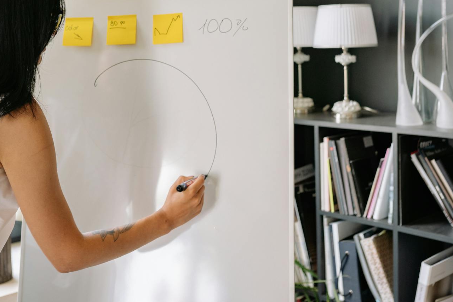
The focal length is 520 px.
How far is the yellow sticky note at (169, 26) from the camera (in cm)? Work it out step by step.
Edges: (167, 13), (167, 44)
Actual span ~ 7.8 cm
Apparent span = 44 - 13 = 31 px
Depth = focal length * actual span / apparent span = 520 * 7.8 / 31 = 130.8 cm
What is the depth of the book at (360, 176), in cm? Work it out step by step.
Edges: (345, 136), (361, 216)
Actual span ~ 29.4 cm
Apparent span = sqrt((361 - 345)**2 + (216 - 136)**2) = 82 px
Depth = focal length * actual span / apparent span = 520 * 29.4 / 82 = 186.4 cm
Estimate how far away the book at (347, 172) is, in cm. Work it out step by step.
Edges: (339, 138), (355, 215)
Actual span ~ 28.1 cm
Apparent span = sqrt((355 - 339)**2 + (215 - 138)**2) = 79 px
Depth = focal length * actual span / apparent span = 520 * 28.1 / 79 = 185.0 cm
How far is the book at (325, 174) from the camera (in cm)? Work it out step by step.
Edges: (323, 138), (325, 211)
Actual span ~ 27.3 cm
Apparent span = sqrt((325 - 323)**2 + (211 - 138)**2) = 73 px
Depth = focal length * actual span / apparent span = 520 * 27.3 / 73 = 194.5 cm
